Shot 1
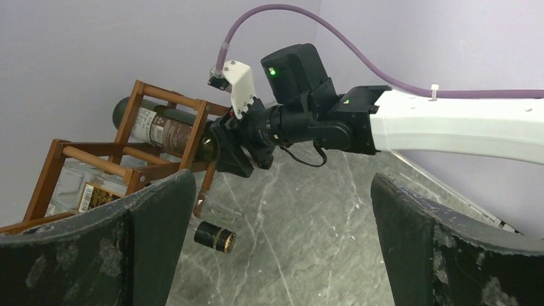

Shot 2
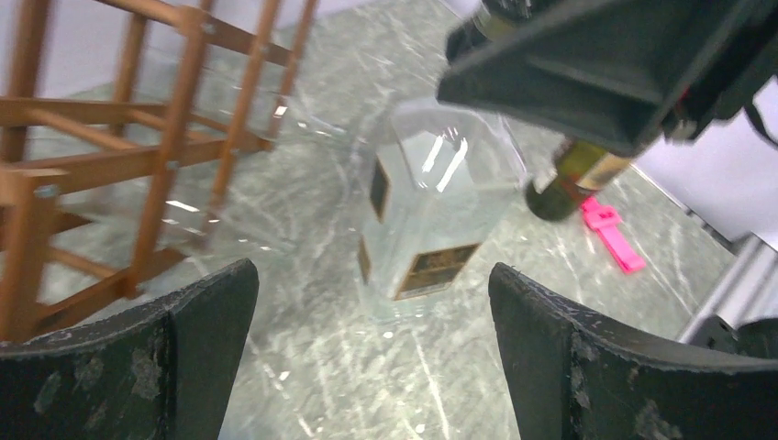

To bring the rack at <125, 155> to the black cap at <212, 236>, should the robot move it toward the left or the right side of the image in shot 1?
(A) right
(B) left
A
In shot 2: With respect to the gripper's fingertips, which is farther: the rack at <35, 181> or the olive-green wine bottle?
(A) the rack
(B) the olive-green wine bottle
B
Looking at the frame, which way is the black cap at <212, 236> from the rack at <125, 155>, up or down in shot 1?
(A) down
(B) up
A
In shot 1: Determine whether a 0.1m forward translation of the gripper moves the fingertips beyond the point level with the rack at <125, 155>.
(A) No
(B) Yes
A
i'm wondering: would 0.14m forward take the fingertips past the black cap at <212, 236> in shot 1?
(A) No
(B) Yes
B
